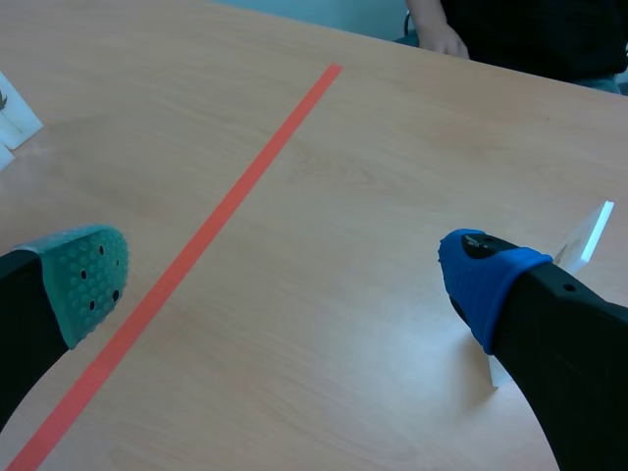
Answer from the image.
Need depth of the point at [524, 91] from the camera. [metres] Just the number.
0.542
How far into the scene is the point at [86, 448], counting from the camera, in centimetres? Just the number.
29.4
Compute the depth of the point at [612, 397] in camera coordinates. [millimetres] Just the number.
63
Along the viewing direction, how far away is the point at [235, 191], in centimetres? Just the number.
43.5
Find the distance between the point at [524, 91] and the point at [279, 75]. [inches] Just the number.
13.8
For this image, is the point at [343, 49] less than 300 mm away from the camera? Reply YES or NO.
NO.
